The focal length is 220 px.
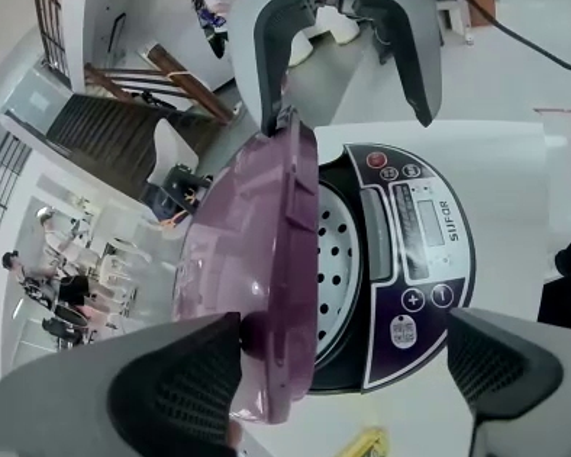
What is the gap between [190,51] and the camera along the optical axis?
286.2cm

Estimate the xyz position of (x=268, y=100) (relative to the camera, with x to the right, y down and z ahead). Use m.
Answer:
(-0.014, -0.082, 0.130)

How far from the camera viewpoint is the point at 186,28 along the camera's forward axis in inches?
96.80

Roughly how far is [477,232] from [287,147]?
33.9cm

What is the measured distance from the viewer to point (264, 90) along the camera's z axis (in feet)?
0.413

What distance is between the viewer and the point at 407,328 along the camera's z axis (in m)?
0.122

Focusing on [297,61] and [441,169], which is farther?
[297,61]

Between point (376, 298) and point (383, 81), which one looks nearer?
point (376, 298)

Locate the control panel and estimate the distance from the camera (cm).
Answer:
(418, 256), 13.3 cm

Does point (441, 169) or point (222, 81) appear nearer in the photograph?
point (441, 169)

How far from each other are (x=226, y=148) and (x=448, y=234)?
266.7 centimetres

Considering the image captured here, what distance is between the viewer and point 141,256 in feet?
8.621

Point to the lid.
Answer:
[254, 261]

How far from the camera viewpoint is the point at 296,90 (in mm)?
2003

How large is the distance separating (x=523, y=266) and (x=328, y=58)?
8.315 ft

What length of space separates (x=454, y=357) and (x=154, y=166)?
3.403 metres

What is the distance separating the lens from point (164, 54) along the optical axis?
1961mm

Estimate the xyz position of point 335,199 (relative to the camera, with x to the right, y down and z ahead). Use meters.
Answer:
(0.053, -0.031, 0.228)

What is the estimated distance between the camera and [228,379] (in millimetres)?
77
